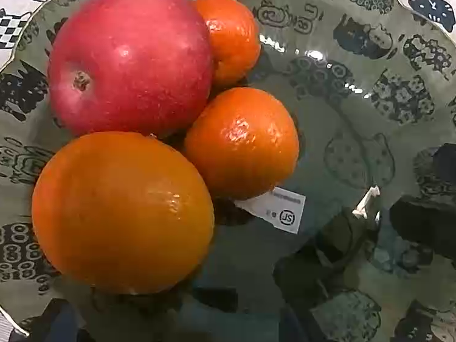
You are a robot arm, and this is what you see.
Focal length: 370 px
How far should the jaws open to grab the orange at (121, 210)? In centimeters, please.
about 6.1 cm
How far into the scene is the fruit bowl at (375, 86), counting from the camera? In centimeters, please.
about 19.3 cm
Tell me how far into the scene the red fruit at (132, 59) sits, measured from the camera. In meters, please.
about 0.125 m
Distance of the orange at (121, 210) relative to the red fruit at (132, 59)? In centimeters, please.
about 5.6 cm
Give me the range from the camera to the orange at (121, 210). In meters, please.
about 0.109 m
